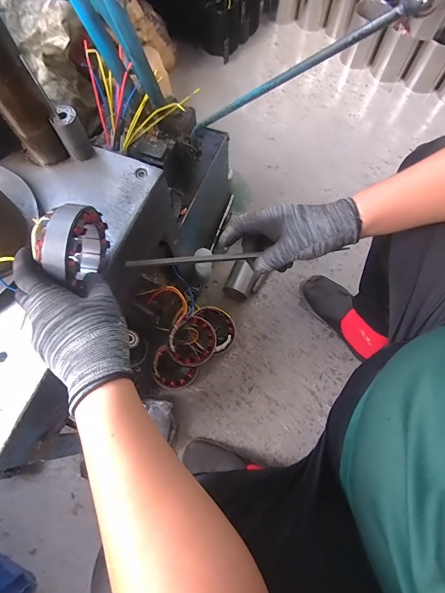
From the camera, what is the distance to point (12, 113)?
437 mm

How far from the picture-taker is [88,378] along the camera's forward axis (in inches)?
11.83

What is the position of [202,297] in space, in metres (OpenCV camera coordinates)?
(-0.056, 0.002, 0.907)

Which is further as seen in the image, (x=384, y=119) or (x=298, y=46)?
(x=298, y=46)

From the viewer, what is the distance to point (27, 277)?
0.329 metres

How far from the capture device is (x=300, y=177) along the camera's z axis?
3.389ft

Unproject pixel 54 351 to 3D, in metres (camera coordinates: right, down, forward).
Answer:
(-0.162, 0.053, 0.318)

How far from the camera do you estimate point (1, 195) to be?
17.18 inches

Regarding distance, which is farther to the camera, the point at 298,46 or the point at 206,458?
the point at 298,46

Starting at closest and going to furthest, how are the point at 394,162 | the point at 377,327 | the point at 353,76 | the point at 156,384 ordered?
the point at 377,327 < the point at 156,384 < the point at 394,162 < the point at 353,76

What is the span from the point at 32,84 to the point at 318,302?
72.0 cm

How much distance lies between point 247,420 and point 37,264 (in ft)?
2.034

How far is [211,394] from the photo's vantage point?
0.824m

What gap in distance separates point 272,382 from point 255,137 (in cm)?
78.7

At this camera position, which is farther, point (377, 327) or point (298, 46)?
point (298, 46)

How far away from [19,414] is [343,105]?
130.1 centimetres

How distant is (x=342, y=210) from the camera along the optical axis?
40.0cm

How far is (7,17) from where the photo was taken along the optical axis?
59.8 centimetres

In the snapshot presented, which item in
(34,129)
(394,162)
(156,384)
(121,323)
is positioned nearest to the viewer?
(121,323)

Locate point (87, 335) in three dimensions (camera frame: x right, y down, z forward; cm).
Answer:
(-12.9, 3.7, 31.4)

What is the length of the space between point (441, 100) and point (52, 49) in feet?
4.118

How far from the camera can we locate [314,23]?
1.279m

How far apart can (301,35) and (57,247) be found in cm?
145.5
